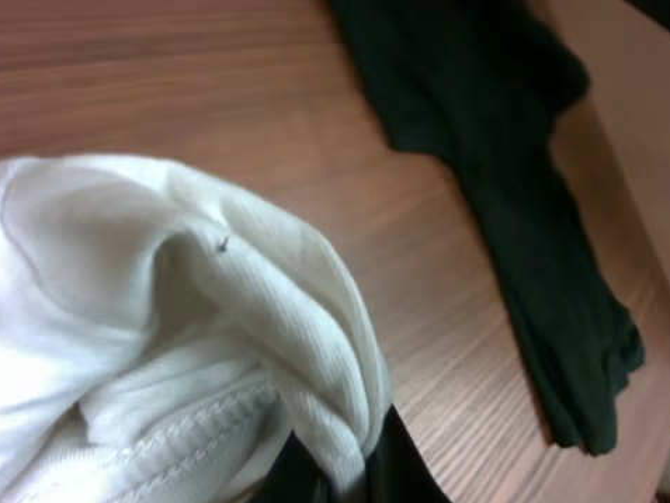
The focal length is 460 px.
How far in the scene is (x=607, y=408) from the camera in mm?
431

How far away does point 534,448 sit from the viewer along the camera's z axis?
0.384 meters

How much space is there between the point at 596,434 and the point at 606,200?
30.4 cm

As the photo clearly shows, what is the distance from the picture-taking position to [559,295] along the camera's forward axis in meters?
0.444

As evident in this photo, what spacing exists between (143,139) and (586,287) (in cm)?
45.0

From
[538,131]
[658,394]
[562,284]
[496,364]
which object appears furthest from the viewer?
[658,394]

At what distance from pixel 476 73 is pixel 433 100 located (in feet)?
0.263

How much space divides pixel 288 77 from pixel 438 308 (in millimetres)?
205

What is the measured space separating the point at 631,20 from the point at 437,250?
0.452m

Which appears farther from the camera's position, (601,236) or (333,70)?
(601,236)

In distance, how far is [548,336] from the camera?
415 mm

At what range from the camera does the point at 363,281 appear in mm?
318

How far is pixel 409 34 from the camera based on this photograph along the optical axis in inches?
15.62

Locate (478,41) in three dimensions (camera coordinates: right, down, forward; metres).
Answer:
(0.145, -0.212, 0.453)

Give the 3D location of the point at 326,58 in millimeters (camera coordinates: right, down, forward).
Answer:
(-6, -147, 347)

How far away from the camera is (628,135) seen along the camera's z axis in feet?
1.980

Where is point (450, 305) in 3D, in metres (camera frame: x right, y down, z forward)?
(0.093, 0.043, 0.364)

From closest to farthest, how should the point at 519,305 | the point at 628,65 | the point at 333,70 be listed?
the point at 333,70 < the point at 519,305 < the point at 628,65

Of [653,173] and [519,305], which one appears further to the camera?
[653,173]

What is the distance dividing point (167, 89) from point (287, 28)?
111 millimetres

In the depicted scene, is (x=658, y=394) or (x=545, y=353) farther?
(x=658, y=394)

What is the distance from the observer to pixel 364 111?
0.357 m

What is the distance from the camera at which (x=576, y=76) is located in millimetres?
517
